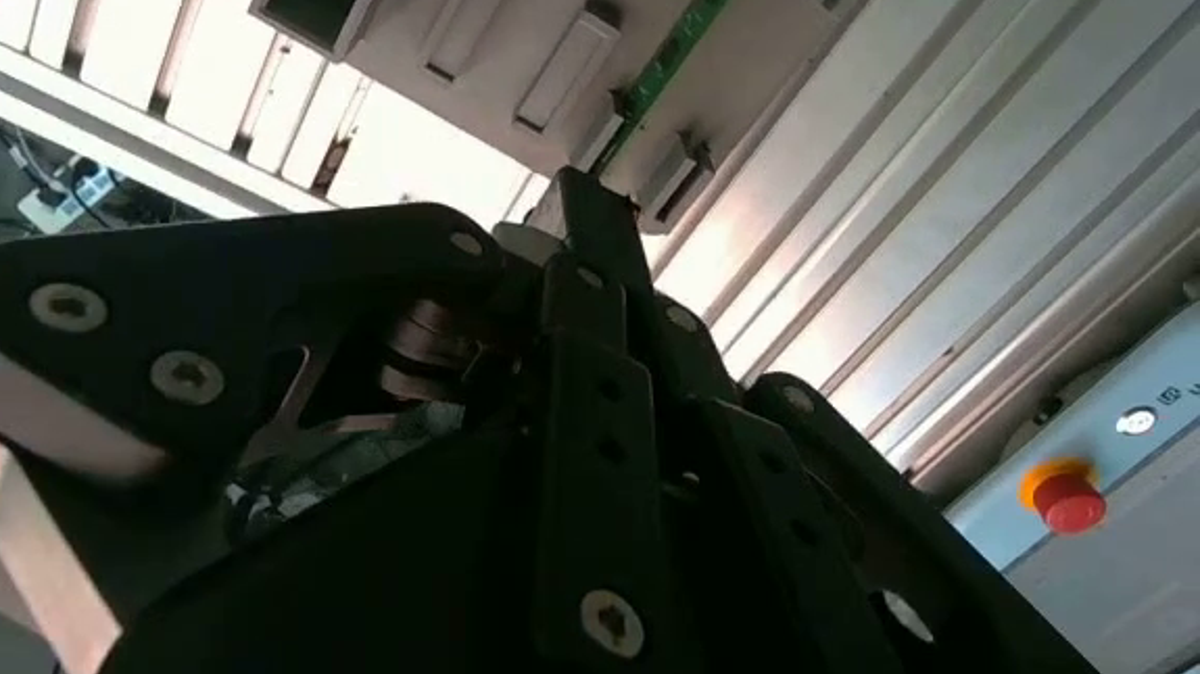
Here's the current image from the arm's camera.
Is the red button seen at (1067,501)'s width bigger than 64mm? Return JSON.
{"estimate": false}
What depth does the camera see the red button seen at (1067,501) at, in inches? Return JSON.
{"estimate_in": 15}
